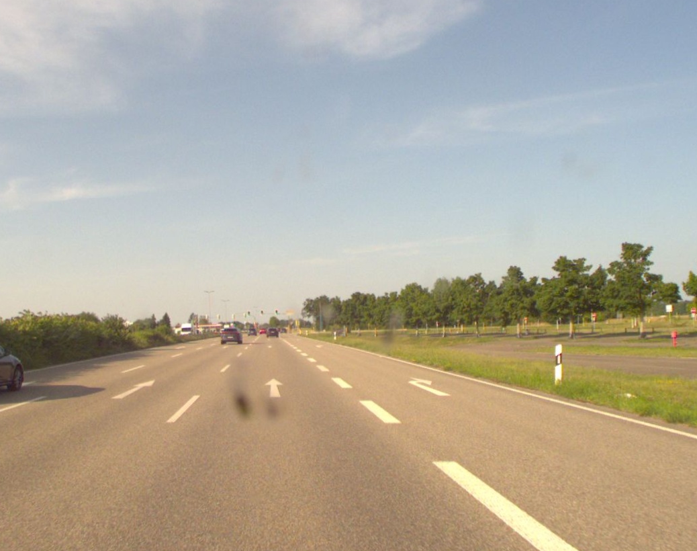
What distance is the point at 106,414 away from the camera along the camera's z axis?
11129 millimetres

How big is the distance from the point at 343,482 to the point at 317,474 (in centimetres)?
40

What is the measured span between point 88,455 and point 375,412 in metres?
5.38

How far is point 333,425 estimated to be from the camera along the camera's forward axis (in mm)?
9966

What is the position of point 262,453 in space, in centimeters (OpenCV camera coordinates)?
(-108, 213, 770)

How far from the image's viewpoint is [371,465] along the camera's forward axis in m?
7.14

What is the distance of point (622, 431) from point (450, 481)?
169 inches

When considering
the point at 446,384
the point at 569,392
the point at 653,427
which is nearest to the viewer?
the point at 653,427

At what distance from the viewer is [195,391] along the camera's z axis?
600 inches

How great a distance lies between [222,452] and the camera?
25.4 feet

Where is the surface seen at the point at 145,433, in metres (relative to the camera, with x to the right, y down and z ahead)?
(-3.01, 2.27, 9.08)

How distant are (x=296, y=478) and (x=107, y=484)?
187 cm

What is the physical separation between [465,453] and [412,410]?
13.1 feet

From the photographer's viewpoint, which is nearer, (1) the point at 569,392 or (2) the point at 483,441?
(2) the point at 483,441

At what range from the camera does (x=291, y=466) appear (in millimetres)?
6938

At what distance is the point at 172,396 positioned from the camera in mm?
14098

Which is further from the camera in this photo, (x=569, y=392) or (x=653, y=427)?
(x=569, y=392)

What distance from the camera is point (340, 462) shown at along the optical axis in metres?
7.17

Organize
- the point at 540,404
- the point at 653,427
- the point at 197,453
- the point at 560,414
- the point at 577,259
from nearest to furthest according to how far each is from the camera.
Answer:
the point at 197,453
the point at 653,427
the point at 560,414
the point at 540,404
the point at 577,259

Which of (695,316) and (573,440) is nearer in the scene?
(573,440)

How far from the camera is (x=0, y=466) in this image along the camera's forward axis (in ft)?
22.2

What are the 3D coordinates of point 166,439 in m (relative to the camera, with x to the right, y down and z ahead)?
(-2.54, 2.23, 8.56)

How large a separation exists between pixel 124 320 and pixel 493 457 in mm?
39119
